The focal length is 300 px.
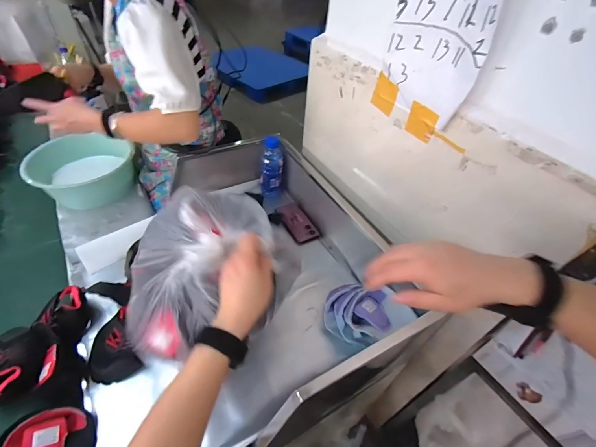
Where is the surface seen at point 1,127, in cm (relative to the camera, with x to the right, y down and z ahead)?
(-120.4, -39.0, 122.6)

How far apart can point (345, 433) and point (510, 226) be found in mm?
1059

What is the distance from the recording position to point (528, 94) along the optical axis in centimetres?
42.3

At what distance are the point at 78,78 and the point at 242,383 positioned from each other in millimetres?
918

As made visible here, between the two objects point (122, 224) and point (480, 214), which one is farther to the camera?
point (122, 224)

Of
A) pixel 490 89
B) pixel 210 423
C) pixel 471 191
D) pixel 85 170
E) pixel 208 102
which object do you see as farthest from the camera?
pixel 85 170

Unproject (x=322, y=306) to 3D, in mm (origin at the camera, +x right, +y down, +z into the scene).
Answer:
(60, 206, 751)

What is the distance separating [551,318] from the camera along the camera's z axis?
11.08 inches

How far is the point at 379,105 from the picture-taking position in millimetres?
623

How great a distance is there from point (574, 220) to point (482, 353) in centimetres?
36.9

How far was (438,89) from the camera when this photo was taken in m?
0.51

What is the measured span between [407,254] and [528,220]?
0.26 meters

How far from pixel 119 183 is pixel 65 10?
1336 mm

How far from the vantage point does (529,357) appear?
0.56 meters

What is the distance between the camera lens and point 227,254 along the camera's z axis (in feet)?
1.29

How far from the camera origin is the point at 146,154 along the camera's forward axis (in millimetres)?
998

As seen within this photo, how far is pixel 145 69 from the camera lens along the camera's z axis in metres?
0.68

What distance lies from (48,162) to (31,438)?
0.75 metres

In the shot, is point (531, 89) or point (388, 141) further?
point (388, 141)

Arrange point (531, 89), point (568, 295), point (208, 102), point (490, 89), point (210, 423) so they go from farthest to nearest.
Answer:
1. point (208, 102)
2. point (210, 423)
3. point (490, 89)
4. point (531, 89)
5. point (568, 295)

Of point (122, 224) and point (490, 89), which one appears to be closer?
point (490, 89)

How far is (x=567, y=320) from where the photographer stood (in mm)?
274

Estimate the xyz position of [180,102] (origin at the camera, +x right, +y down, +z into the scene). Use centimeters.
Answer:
(-26.8, -27.7, 69.1)
